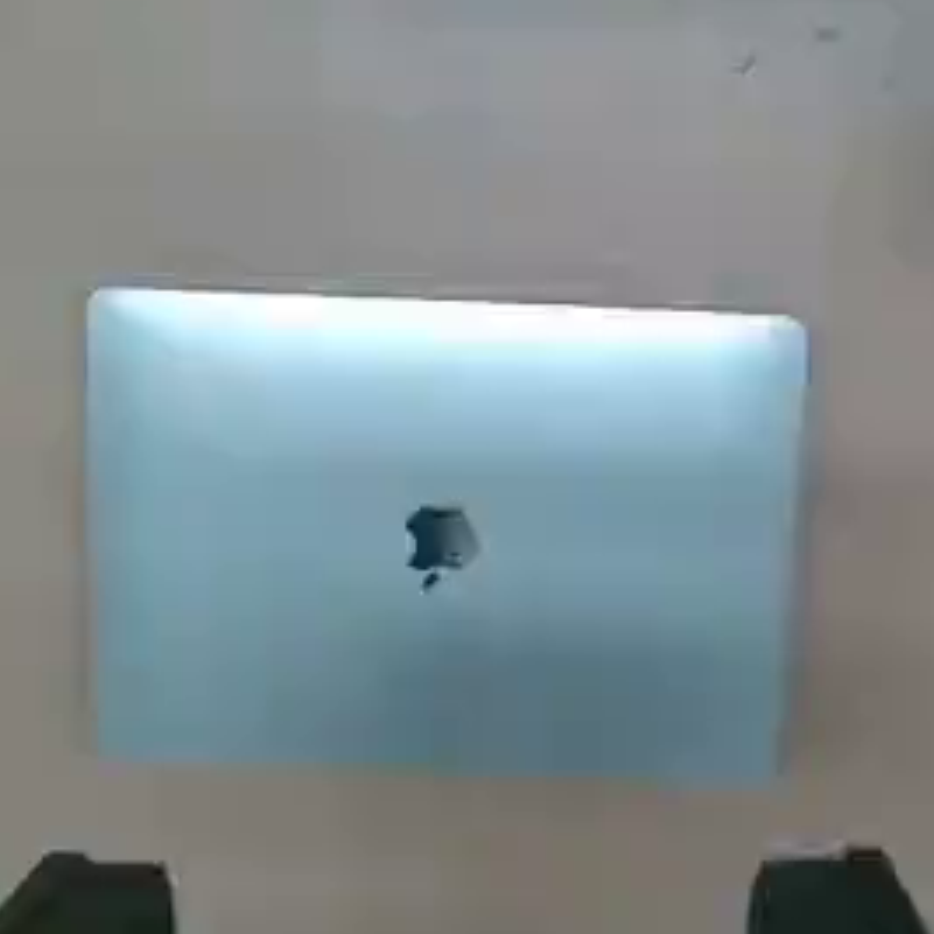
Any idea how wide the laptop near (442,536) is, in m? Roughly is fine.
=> 0.21 m or so.
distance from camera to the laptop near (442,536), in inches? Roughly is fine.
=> It's roughly 23 in from the lens.
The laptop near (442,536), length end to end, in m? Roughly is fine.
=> I make the laptop near (442,536) about 0.31 m.
